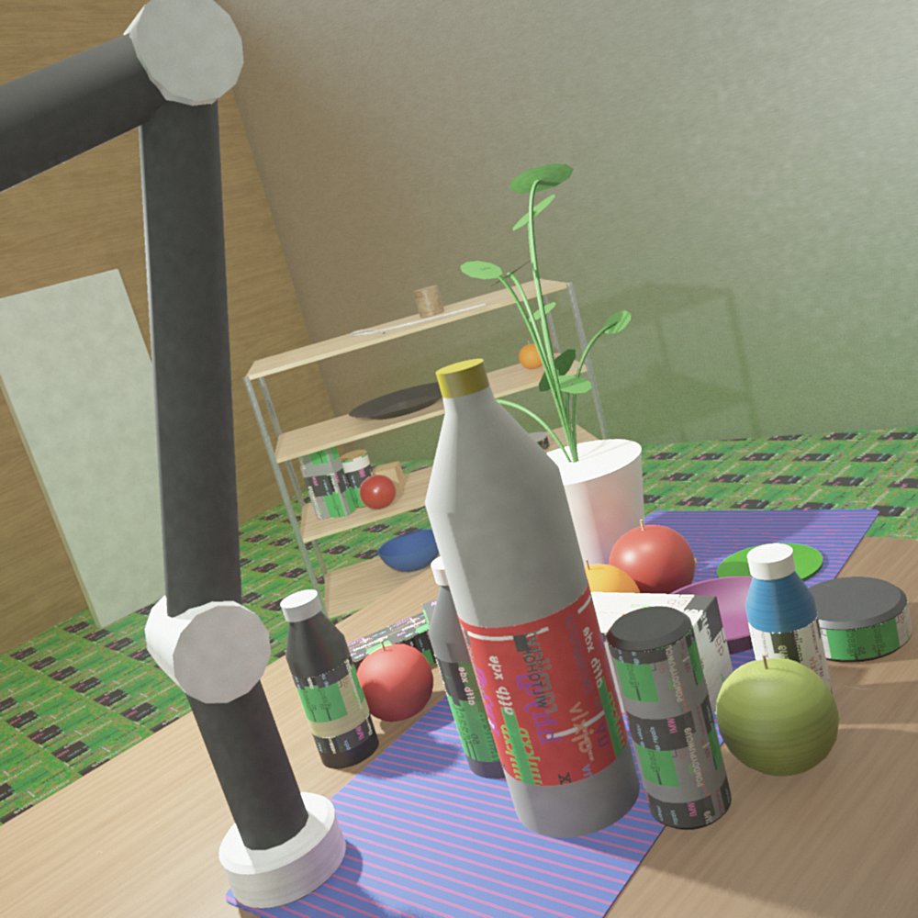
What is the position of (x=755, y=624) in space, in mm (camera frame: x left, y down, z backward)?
(-208, 116, -660)

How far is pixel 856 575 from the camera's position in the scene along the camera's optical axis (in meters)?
0.854

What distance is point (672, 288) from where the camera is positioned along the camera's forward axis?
3.703m

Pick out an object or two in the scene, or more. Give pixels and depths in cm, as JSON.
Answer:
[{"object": "can", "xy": [861, 618], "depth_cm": 71.3}]

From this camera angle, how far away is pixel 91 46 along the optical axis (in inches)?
161.15

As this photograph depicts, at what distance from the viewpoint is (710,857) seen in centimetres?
56.6

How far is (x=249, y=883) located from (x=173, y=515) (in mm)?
250

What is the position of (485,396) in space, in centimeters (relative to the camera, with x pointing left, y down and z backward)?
(-1.6, -3.8, -57.3)

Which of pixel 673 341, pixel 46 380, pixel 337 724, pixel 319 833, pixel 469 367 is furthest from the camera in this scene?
pixel 673 341

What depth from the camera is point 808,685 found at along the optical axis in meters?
0.599

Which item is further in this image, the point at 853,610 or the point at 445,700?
the point at 445,700

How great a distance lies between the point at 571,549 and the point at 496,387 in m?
1.540

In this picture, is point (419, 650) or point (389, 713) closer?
point (389, 713)

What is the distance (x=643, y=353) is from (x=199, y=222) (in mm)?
3442

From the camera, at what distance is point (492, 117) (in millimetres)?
3892

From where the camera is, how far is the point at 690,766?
575mm

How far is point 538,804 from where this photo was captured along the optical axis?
2.023ft

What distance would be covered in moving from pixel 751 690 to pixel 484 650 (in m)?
0.173
